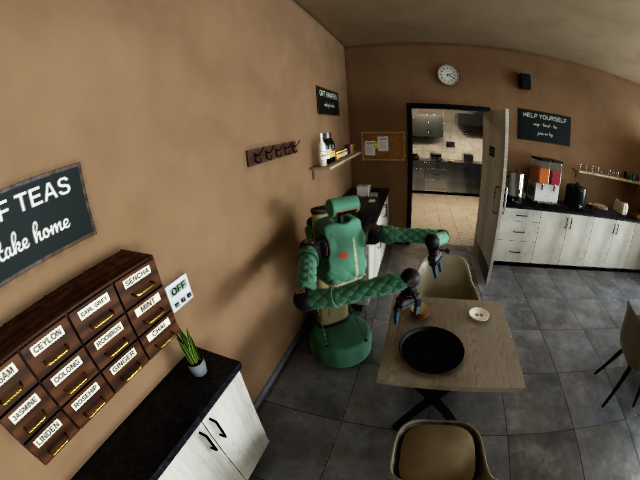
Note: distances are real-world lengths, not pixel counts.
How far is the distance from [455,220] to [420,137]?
3.11m

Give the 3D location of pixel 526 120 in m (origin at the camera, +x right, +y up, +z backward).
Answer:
(2.861, 1.656, -2.937)

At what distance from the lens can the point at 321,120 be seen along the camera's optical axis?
2742 millimetres

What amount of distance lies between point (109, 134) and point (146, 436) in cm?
109.7

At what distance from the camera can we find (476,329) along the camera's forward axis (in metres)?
1.42

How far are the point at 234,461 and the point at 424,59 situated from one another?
14.843 feet

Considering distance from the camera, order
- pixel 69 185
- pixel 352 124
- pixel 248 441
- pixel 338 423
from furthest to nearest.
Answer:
1. pixel 352 124
2. pixel 338 423
3. pixel 248 441
4. pixel 69 185

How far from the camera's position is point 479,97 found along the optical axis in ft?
10.10

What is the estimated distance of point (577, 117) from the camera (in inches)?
101.80

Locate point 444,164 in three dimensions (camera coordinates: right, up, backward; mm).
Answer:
(3208, 1946, -6624)

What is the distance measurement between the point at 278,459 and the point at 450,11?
3951mm

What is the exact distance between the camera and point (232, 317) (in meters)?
1.54

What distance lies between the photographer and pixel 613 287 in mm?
2384

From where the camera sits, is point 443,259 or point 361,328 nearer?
point 443,259

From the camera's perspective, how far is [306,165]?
245.8cm

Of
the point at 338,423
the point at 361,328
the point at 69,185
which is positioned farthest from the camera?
the point at 361,328

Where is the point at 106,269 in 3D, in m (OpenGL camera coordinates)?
(-0.658, -0.091, -0.695)

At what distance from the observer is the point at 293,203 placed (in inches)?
88.89

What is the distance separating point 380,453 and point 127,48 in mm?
2436

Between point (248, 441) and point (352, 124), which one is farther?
point (352, 124)

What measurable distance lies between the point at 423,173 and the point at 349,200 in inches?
233.04

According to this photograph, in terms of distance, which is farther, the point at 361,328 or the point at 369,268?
the point at 369,268

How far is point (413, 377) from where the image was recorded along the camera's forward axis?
1183mm
